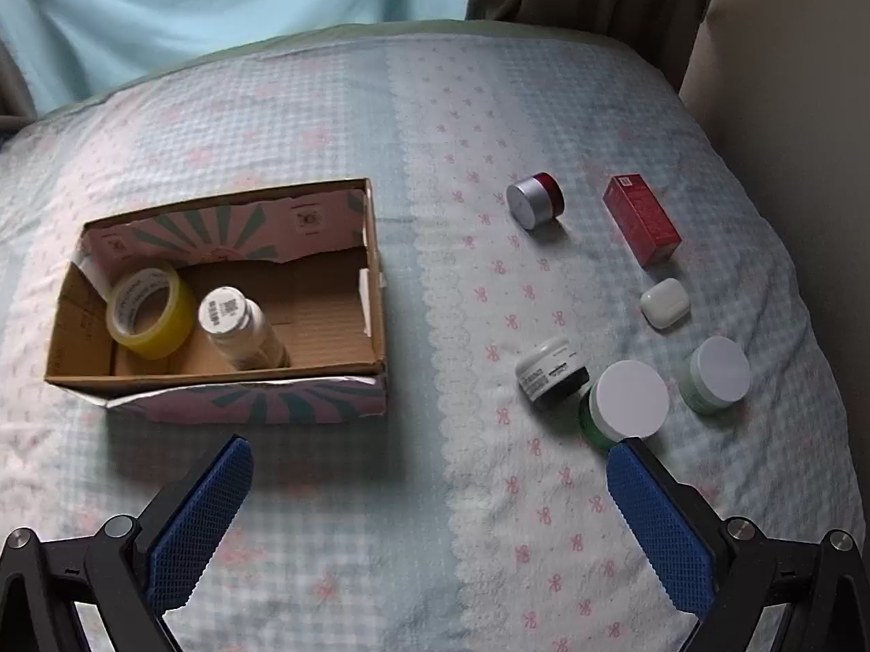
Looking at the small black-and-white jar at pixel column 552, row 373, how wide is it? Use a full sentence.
The small black-and-white jar at pixel column 552, row 373 measures 53 millimetres across.
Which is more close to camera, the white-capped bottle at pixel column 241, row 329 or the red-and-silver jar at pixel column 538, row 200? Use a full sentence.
Depth-wise, of the white-capped bottle at pixel column 241, row 329 and the red-and-silver jar at pixel column 538, row 200, the nearer is the white-capped bottle.
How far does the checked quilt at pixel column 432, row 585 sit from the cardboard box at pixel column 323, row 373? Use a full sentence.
The segment joining the cardboard box at pixel column 323, row 373 and the checked quilt at pixel column 432, row 585 has a length of 180 millimetres.
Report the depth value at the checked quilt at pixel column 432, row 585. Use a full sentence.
Looking through the camera, the checked quilt at pixel column 432, row 585 is about 273 millimetres away.
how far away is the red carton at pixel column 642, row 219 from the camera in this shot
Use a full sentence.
Seen from the camera, the red carton at pixel column 642, row 219 lies at a depth of 390 millimetres.
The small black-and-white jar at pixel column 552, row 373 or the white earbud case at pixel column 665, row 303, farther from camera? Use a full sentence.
Out of the small black-and-white jar at pixel column 552, row 373 and the white earbud case at pixel column 665, row 303, the one further from the camera is the white earbud case.
